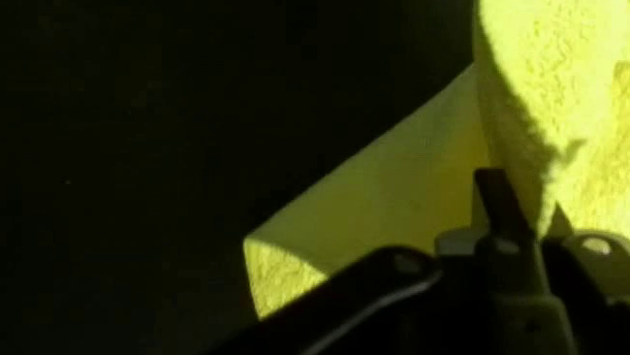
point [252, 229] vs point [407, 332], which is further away point [252, 229]
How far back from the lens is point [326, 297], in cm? around 11.3 cm
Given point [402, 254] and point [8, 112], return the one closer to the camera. point [402, 254]
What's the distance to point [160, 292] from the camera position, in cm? around 29.3 cm
